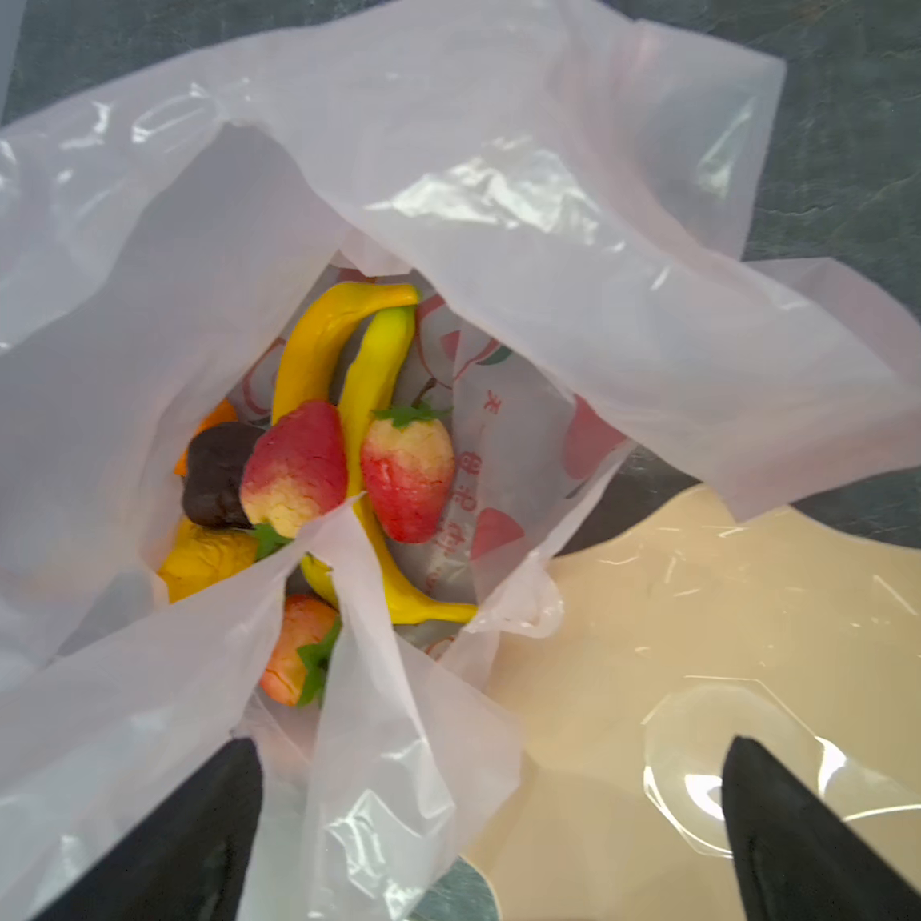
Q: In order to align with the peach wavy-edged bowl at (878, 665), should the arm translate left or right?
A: Right
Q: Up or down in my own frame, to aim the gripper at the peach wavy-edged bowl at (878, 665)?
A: Down
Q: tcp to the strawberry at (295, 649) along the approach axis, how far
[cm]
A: About 15.4 centimetres
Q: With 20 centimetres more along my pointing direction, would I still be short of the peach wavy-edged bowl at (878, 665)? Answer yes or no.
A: No
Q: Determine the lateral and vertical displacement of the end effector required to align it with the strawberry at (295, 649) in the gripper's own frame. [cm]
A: Left: 10.0 centimetres / down: 12.4 centimetres
